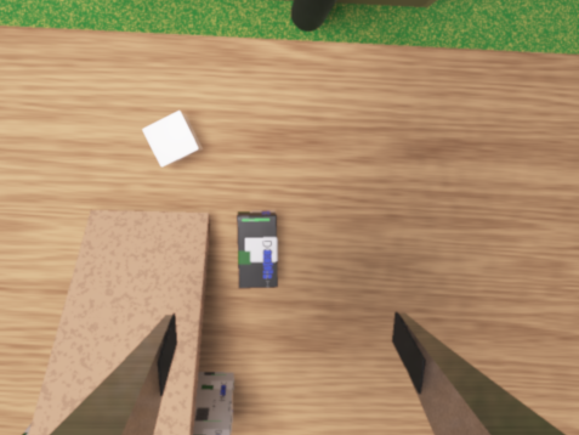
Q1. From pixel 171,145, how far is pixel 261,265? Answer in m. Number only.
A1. 0.108

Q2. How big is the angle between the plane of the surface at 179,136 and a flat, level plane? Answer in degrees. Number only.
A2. 0

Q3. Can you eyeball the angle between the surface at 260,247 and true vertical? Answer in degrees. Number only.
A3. 90

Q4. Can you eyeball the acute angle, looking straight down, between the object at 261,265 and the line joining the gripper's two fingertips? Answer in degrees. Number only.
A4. 89

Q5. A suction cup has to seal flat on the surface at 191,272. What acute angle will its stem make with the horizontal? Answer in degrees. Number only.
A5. 50

